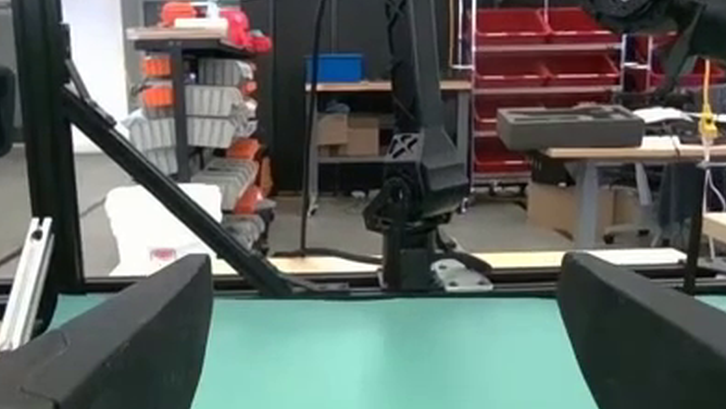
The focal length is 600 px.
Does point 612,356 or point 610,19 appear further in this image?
point 610,19

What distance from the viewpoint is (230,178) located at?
2818 millimetres

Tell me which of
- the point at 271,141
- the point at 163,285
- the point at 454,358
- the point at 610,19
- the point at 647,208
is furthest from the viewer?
the point at 271,141

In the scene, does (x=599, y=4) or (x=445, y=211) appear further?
(x=445, y=211)

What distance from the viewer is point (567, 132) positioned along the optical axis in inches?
90.78

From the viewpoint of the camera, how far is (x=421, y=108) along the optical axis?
23.13 inches

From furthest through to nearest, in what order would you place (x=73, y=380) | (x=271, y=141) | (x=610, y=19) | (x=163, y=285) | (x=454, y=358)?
(x=271, y=141)
(x=454, y=358)
(x=610, y=19)
(x=163, y=285)
(x=73, y=380)

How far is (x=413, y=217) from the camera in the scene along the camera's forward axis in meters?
0.61

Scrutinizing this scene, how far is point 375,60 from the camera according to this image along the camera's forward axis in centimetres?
373.7

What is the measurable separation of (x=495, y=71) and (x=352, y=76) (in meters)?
1.06

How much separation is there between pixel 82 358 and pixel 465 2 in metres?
4.30

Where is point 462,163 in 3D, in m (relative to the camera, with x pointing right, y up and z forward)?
(0.100, 0.042, 0.619)

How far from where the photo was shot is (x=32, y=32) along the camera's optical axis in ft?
1.75

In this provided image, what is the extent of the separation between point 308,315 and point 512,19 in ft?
12.74

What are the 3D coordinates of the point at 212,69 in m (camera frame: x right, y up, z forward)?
(-0.695, 0.621, 2.680)

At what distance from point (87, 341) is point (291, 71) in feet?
12.46

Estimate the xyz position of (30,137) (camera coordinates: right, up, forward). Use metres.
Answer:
(-0.322, 0.064, 0.555)

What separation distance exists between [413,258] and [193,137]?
82.03 inches

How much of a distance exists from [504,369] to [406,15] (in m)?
0.33

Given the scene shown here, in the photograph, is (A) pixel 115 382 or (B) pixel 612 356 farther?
(B) pixel 612 356

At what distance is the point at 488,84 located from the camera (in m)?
4.08

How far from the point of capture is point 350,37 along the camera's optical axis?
3.73 m

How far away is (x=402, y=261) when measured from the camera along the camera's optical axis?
62.7 cm
